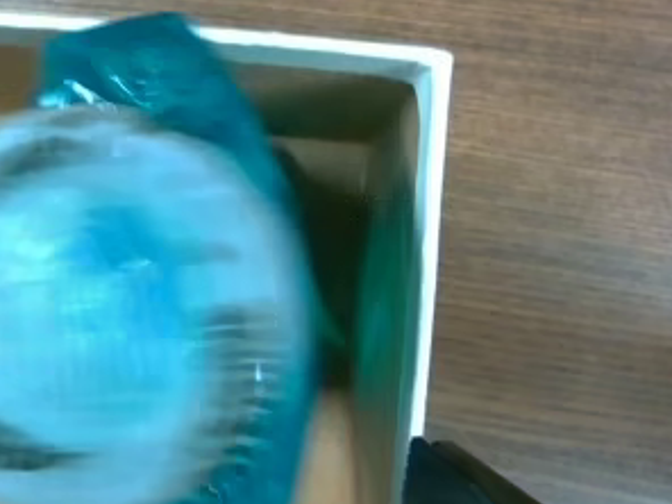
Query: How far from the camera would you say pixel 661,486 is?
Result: The camera is 23.6 centimeters from pixel 661,486.
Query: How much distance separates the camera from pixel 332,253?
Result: 22.7 centimeters from the camera.
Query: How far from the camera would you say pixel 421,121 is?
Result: Roughly 12.9 centimeters.
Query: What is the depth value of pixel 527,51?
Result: Roughly 23.3 centimeters.
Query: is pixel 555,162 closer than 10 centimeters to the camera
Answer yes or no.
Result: no
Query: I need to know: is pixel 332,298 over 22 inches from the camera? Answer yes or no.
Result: no
